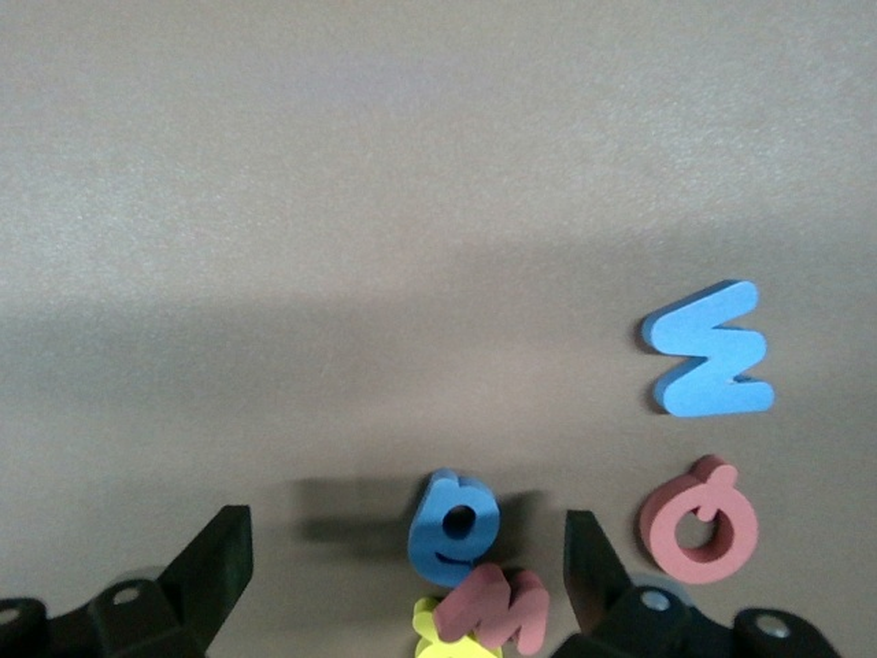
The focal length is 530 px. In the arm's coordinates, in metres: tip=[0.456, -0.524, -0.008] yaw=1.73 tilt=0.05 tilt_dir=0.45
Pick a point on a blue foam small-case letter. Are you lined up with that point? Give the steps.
Blue foam small-case letter: at (455, 524)
Where the gripper would land: (409, 535)
Error right in the image ≈ 0.014 m
Error up in the image ≈ 0.004 m
Image right, in the arm's axes = (cos(yaw), sin(yaw)) = (cos(1.73), sin(1.73)) = (-0.159, 0.987)
Image up, in the arm's axes = (-sin(yaw), cos(yaw)) = (-0.987, -0.159)
Move = error right * image right + error up * image up = 0.014 * (-0.159, 0.987) + 0.004 * (-0.987, -0.159) = (-0.006, 0.013) m
Goal = tip + move = (0.456, -0.524) + (-0.006, 0.013) = (0.450, -0.511) m
Length of the move = sqrt((-0.006)^2 + 0.013^2) = 0.014 m
Lined up (within 0.02 m)? 0.014 < 0.02, so yes
